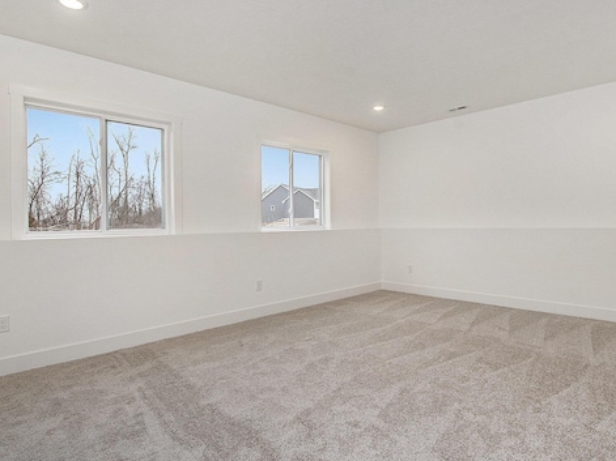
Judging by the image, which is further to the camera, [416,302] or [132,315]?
[416,302]

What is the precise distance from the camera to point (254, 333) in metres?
3.89

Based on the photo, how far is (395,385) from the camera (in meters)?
2.55

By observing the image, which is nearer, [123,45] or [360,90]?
[123,45]

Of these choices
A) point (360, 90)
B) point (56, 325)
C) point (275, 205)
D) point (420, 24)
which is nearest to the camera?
point (420, 24)

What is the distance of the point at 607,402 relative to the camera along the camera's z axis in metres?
2.19

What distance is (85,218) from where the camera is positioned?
3598 mm

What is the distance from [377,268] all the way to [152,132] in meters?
3.83

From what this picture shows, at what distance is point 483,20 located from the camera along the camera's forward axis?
2608 mm

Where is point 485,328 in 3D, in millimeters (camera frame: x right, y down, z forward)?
(1829, 1000, 3797)

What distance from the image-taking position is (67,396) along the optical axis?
8.70 ft

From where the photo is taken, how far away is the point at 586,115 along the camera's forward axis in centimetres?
402

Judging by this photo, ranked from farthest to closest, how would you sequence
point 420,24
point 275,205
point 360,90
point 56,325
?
point 275,205 → point 360,90 → point 56,325 → point 420,24

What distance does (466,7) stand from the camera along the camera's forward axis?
245 centimetres

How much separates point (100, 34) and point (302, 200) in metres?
3.02

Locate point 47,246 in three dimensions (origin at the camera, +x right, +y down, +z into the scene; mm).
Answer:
(-2065, 116, 3212)

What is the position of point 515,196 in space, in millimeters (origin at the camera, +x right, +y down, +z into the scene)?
(2697, -444, 4690)

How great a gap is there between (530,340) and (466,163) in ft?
8.64

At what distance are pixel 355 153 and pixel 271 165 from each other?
60.7 inches

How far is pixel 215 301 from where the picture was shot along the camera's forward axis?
165 inches

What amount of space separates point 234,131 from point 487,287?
378 cm

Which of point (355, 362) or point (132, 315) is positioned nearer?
point (355, 362)

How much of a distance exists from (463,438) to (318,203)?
3966 mm
